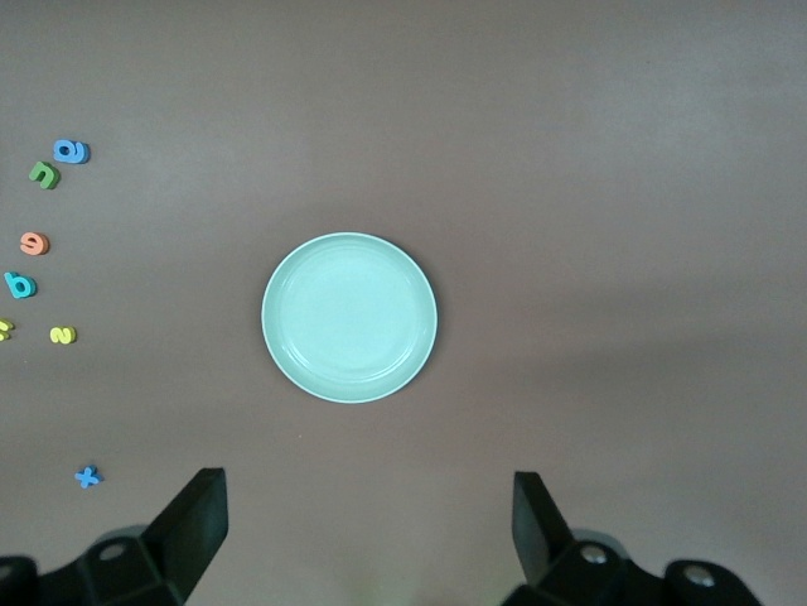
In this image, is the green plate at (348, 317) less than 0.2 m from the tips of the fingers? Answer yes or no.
No
